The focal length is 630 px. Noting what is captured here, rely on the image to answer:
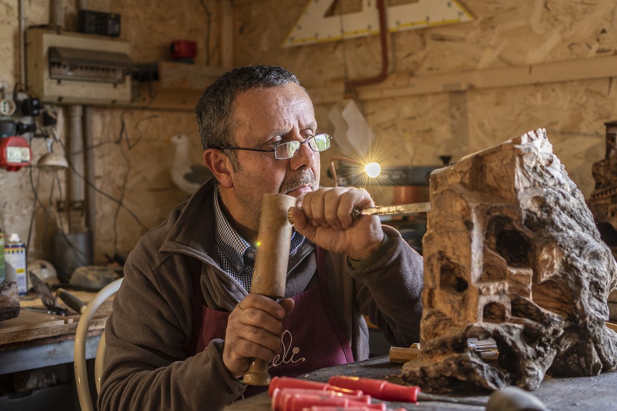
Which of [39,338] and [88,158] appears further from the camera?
[88,158]

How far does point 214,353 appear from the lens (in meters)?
1.42

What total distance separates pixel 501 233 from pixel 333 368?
449 millimetres

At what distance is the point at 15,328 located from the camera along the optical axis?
222cm

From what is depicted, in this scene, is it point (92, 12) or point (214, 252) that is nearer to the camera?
point (214, 252)

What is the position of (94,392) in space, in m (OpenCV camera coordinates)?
(-0.94, 0.82, 2.79)

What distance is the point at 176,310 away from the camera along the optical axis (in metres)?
1.72

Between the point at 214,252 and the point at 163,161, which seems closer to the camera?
the point at 214,252

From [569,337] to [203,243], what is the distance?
3.28 ft

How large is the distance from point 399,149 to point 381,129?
18cm

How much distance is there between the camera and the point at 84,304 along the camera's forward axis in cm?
262

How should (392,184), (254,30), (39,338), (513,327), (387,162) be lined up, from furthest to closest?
(254,30) → (387,162) → (392,184) → (39,338) → (513,327)

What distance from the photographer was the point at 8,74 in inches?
137

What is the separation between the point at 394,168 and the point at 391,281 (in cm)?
158

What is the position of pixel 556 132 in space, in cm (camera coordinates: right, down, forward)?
(120, -35, 307)

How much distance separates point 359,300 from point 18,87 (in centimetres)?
258

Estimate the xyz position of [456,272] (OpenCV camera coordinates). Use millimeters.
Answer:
(283, 129, 1217)

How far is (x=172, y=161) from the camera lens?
414cm

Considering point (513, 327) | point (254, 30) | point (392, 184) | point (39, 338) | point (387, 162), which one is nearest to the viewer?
point (513, 327)

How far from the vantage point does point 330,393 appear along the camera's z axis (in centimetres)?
105

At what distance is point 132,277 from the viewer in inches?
69.3

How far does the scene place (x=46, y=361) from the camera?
2.33 metres

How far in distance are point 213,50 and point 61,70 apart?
1182 mm
